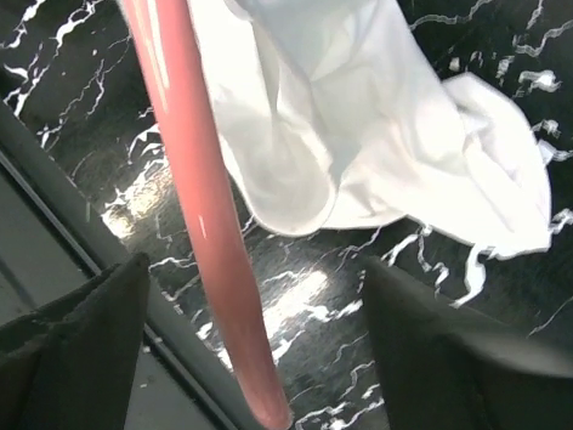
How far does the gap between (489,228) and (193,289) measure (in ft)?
0.663

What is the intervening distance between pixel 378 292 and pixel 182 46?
7.7cm

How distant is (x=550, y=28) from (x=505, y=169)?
94mm

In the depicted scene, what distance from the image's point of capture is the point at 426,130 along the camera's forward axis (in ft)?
0.943

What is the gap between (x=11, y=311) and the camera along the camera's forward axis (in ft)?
1.188

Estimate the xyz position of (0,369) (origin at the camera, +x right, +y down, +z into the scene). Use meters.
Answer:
(-0.039, 0.021, 0.063)

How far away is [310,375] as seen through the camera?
337 mm

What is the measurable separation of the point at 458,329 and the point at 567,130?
0.273m

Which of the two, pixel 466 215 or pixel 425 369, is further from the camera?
pixel 466 215

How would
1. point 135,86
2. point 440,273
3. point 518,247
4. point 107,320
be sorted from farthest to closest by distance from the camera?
point 135,86, point 440,273, point 518,247, point 107,320

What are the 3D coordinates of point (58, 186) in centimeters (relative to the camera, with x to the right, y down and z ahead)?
(-17.7, -2.2, 35.7)

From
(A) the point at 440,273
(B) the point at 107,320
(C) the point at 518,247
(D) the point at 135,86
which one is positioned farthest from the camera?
(D) the point at 135,86

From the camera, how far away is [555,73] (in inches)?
12.06

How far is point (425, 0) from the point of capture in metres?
0.314

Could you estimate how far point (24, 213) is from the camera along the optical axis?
1.178ft

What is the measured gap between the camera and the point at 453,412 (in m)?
0.079

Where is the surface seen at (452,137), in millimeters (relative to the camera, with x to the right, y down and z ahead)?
(98, -46, 286)

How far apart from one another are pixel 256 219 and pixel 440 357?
25.2cm

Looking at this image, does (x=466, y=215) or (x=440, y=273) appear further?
(x=440, y=273)

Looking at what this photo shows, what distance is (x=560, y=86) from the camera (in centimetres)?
30.6

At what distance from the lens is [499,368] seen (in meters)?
0.065

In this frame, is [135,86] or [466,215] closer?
[466,215]
